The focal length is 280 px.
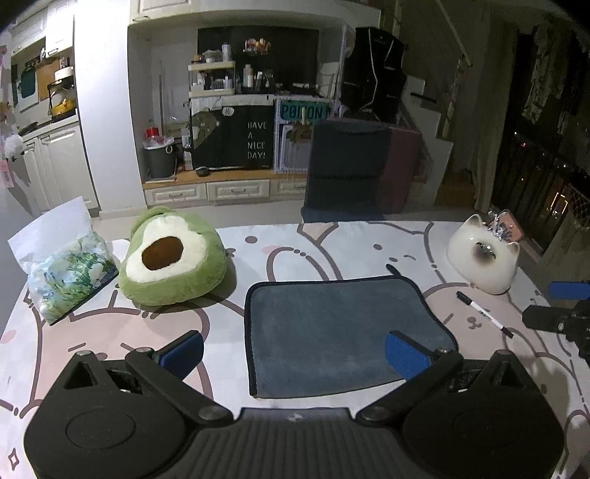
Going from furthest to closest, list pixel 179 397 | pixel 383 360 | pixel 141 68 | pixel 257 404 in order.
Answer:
pixel 141 68, pixel 383 360, pixel 257 404, pixel 179 397

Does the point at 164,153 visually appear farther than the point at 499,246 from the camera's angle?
Yes

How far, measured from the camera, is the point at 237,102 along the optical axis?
5.489 feet

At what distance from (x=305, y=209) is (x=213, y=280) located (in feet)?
3.181

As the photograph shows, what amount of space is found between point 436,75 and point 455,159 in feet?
3.797

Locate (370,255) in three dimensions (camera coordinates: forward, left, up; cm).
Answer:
(54.4, -15.5, 2.7)

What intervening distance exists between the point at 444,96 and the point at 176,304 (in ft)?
8.100

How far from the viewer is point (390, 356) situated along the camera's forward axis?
13.6 cm

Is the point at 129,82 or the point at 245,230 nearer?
the point at 245,230

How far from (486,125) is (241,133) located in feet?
8.340

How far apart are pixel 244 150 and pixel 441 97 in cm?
170.9

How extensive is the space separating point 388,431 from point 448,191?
9.686 ft

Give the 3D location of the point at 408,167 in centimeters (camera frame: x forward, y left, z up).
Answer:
(194.5, -90.7, 80.9)

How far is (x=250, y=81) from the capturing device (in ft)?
5.260

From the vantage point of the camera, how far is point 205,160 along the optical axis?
1.926m

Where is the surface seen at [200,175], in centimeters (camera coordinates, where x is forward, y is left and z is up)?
(194.5, 71.8, 72.1)

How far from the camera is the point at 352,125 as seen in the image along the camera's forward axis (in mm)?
1076

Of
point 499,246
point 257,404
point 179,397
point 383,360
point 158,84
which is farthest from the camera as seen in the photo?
point 158,84

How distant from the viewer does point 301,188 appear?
2150 mm

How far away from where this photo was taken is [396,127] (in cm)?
170.7

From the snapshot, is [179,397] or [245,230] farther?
[245,230]

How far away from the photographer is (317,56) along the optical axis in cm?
176.7

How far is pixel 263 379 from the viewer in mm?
312
